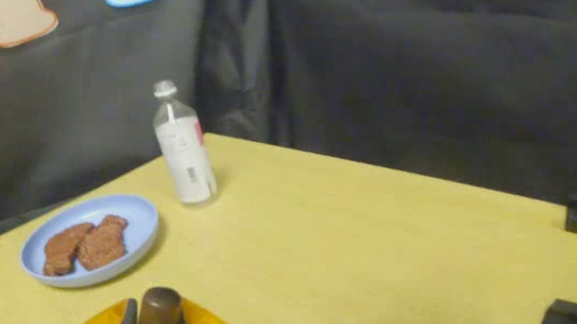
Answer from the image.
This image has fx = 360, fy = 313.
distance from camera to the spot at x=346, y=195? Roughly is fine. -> 49 centimetres
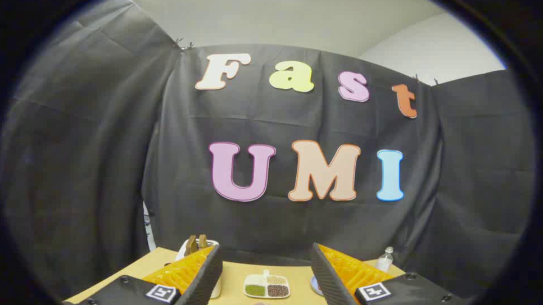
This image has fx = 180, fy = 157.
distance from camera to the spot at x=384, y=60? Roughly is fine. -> 170 centimetres
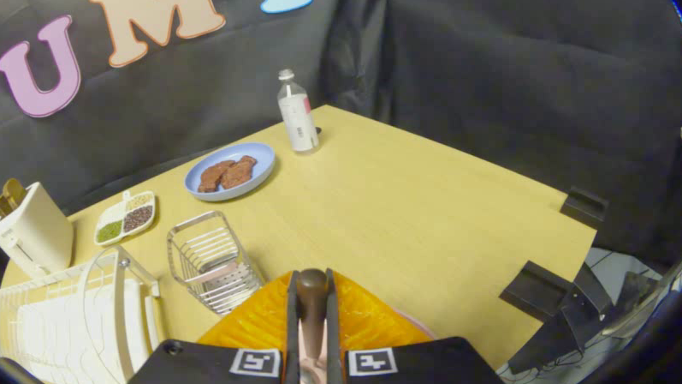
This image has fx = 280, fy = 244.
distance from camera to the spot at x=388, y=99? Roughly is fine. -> 115 centimetres
